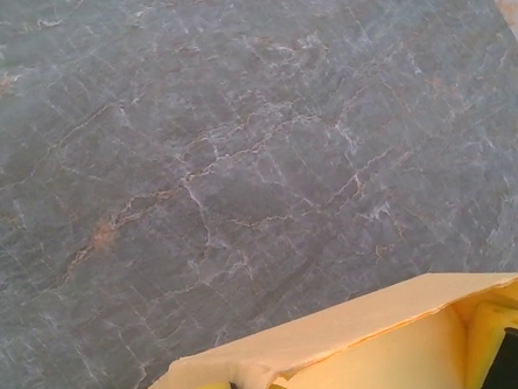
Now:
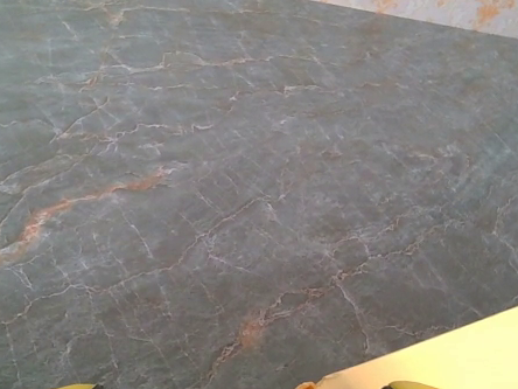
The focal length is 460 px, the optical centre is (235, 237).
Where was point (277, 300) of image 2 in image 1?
[127, 205]
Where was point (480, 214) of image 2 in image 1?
[327, 108]
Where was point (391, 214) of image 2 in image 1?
[243, 113]
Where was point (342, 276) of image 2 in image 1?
[190, 177]
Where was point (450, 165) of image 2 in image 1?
[307, 57]
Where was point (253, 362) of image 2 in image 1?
[105, 262]
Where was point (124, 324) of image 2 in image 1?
out of view
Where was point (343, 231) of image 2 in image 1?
[194, 133]
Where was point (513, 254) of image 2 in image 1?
[350, 146]
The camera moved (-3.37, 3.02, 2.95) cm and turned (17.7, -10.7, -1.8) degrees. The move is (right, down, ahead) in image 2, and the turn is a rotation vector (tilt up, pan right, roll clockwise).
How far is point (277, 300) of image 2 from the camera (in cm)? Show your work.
Match in image 1: (127, 205)
Lens distortion: small
Without the rotation = (127, 205) rotated by (-17.7, 10.7, 1.8) degrees = (213, 347)
Shift in x = 213 - 277 = -64 px
Pixels from centre = 213 - 235 = -22 px
Depth = (focal length × move right - pixels from centre × move ahead) / shift = (460 × (-3.37) - (-22) × 2.95) / (-64) = (-1550.2 - (-64.9)) / (-64) = -1485.3 / (-64) = 23.2 cm
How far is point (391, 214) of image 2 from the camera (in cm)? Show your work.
Match in image 1: (243, 113)
Lens distortion: small
Without the rotation = (243, 113) rotated by (-17.7, 10.7, 1.8) degrees = (331, 259)
Shift in x = 331 - 391 = -60 px
Pixels from centre = 331 - 235 = 96 px
Depth = (focal length × move right - pixels from centre × move ahead) / shift = (460 × (-3.37) - 96 × 2.95) / (-60) = (-1550.2 - 283.2) / (-60) = -1833.4 / (-60) = 30.6 cm
